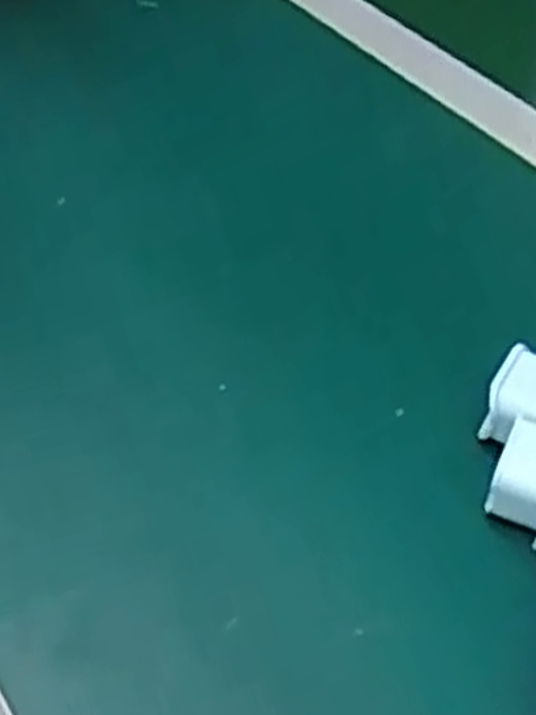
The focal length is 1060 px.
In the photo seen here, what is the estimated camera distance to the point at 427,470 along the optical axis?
2.973 feet

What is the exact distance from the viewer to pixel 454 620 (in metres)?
0.932

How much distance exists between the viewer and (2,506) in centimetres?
102.3

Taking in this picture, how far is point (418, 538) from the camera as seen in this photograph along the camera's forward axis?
3.005 feet

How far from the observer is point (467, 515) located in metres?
0.890

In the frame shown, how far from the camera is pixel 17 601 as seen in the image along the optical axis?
42.09 inches

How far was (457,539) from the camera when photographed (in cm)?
89.6

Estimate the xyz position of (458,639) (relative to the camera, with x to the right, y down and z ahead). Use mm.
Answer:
(166, 244, 940)

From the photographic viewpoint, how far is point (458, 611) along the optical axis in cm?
92.7

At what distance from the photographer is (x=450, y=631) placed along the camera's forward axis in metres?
0.936

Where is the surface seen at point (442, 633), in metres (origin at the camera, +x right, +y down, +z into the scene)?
(0.152, 0.240, 0.941)

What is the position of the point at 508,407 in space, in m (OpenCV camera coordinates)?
(0.089, 0.018, 0.395)
